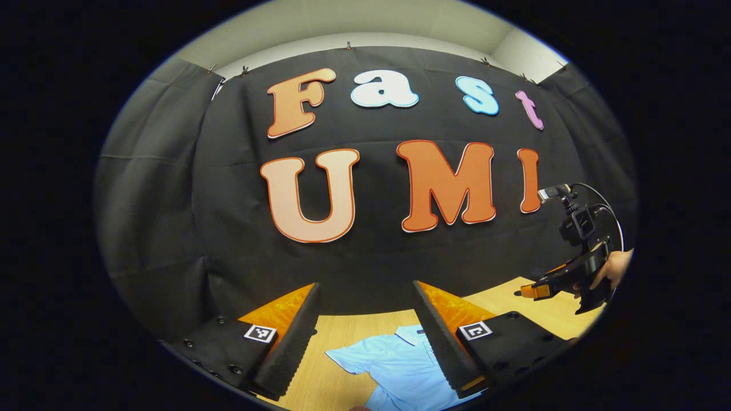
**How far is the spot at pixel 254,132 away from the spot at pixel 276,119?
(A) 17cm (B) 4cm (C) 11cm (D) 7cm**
(C)

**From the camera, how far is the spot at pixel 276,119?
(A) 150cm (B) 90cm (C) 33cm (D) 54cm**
(D)

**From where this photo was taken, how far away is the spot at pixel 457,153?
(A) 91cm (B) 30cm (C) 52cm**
(C)

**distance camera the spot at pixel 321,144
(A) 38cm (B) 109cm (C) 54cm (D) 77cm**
(C)

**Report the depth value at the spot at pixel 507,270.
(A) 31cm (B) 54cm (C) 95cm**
(B)

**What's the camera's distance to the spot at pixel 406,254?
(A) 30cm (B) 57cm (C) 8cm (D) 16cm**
(B)

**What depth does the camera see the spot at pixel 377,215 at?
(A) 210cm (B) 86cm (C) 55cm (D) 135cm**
(C)

